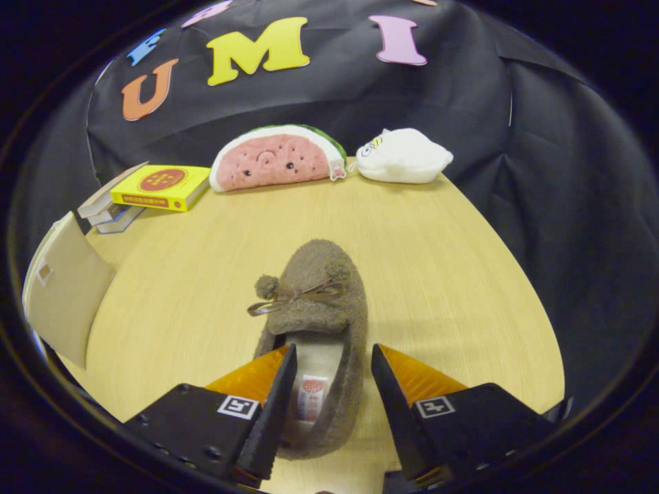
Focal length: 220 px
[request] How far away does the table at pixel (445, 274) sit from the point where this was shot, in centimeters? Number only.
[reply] 22.9
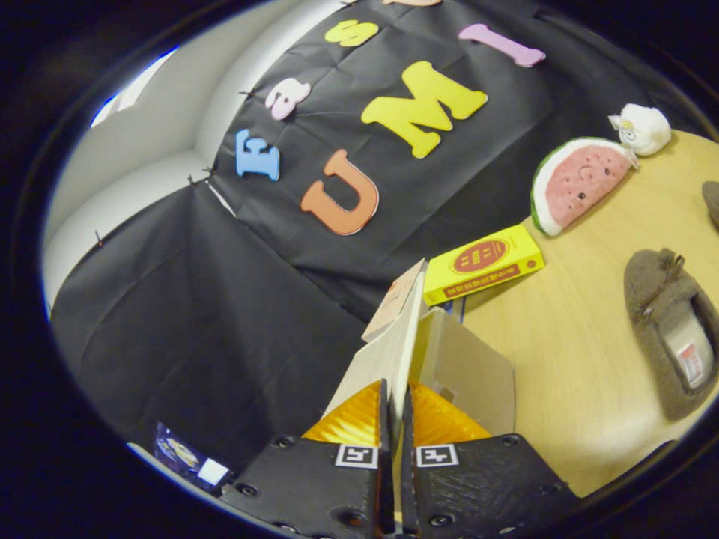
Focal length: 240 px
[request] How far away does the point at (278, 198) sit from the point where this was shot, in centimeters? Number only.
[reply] 105.2
